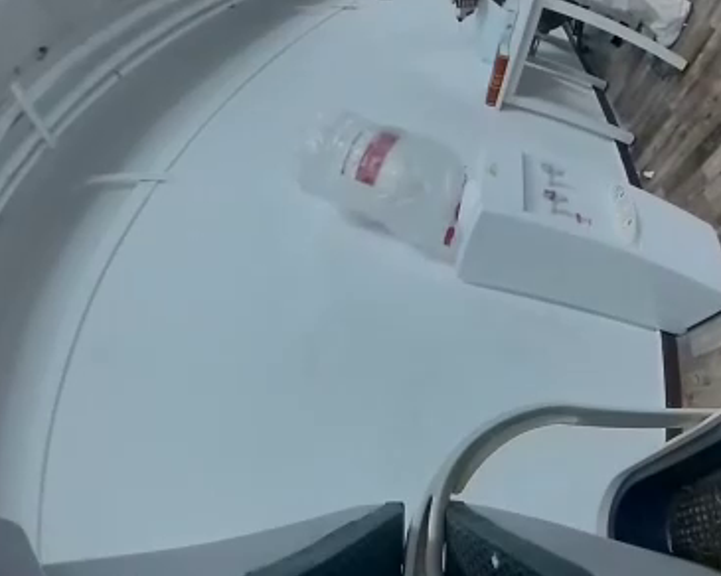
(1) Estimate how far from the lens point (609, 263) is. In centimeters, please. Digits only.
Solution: 58.3
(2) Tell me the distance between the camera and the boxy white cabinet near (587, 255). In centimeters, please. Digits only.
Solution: 59.2
